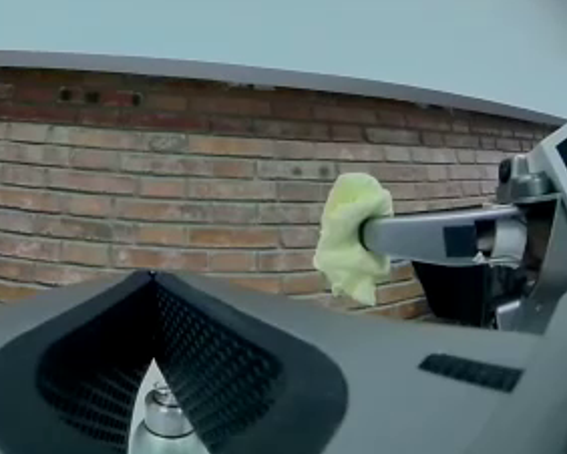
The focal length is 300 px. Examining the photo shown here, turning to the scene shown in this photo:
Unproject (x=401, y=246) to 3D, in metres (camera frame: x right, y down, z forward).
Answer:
(0.080, 0.015, 0.224)

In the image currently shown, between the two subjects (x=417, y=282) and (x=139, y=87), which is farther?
(x=417, y=282)

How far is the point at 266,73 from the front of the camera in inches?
29.20

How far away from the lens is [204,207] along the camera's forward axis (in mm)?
787

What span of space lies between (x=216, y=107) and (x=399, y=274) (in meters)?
0.772

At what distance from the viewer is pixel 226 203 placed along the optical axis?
81.2 centimetres

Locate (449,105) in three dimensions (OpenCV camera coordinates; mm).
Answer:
(652, -406, 1122)

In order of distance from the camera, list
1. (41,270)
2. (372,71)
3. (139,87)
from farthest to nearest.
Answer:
1. (372,71)
2. (139,87)
3. (41,270)

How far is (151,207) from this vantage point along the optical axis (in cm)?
72.9

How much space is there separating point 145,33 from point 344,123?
672mm

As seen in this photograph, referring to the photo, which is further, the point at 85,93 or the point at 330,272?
the point at 85,93

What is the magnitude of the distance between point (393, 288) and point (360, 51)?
0.724m

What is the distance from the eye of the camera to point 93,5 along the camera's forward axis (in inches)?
20.13

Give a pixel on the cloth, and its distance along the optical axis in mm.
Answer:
[350,238], 245 mm

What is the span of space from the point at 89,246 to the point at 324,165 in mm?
694

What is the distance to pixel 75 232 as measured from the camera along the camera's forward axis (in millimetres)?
649

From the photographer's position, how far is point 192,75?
0.707 meters

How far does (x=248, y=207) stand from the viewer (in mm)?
838
